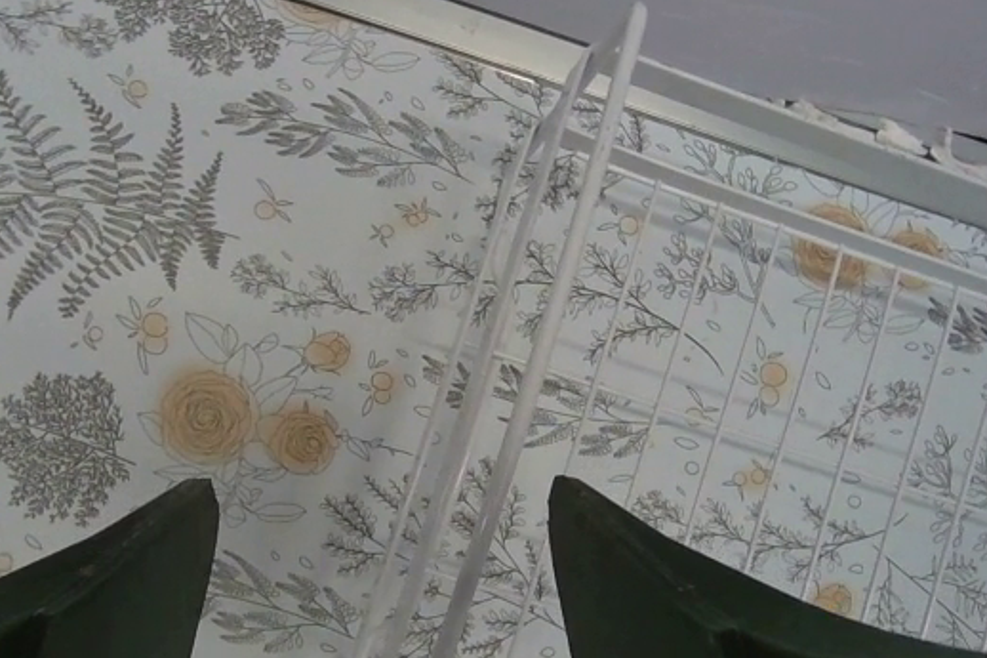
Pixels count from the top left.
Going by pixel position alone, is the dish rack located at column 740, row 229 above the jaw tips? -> yes
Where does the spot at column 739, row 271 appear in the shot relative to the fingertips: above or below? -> above
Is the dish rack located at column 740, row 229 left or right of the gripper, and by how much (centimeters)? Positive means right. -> 16.0
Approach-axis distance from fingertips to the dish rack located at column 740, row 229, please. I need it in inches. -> 7.7
